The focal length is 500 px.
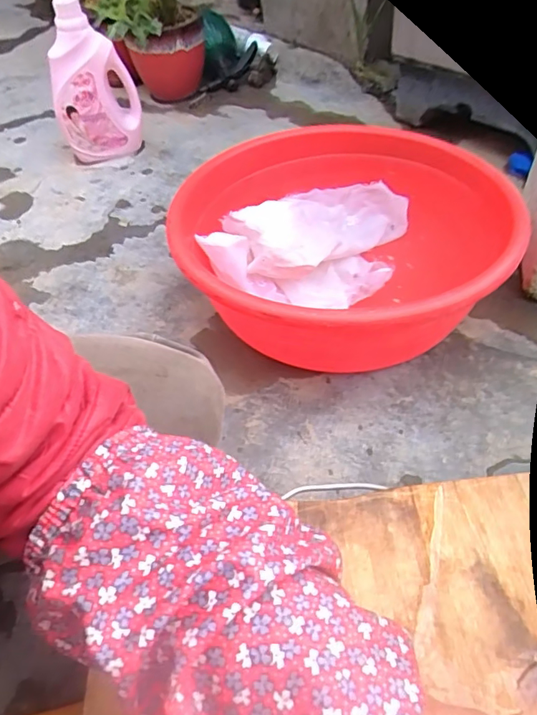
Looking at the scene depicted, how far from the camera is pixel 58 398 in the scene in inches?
9.34

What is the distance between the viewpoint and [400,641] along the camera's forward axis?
245mm

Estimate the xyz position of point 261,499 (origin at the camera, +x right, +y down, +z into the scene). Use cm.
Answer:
(-0.4, 7.5, 26.4)

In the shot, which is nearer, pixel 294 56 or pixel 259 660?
pixel 259 660

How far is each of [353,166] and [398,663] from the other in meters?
0.74

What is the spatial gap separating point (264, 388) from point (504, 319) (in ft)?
1.20

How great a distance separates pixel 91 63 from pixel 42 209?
1.031 ft

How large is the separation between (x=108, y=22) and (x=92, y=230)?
2.033 ft

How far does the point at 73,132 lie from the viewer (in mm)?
1124

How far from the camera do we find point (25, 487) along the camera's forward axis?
0.776ft

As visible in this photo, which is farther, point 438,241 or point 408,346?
point 438,241

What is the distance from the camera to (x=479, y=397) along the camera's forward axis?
0.64 m

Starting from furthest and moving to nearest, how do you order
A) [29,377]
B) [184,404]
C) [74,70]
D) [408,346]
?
[74,70], [408,346], [184,404], [29,377]

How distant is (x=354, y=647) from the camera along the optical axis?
0.23 meters

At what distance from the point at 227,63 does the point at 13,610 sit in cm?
132.8

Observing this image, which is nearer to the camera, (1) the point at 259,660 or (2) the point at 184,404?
(1) the point at 259,660

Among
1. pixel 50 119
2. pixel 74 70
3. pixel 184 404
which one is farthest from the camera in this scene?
pixel 50 119

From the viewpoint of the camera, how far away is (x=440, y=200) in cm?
72.5

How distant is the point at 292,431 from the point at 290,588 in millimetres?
395

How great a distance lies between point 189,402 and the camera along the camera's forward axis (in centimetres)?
35.7

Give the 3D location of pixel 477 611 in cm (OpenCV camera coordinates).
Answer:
(16.0, 19.5, 38.3)

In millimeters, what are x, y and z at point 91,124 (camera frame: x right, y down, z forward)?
(-384, -505, 1088)

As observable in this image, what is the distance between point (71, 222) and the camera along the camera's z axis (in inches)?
39.45
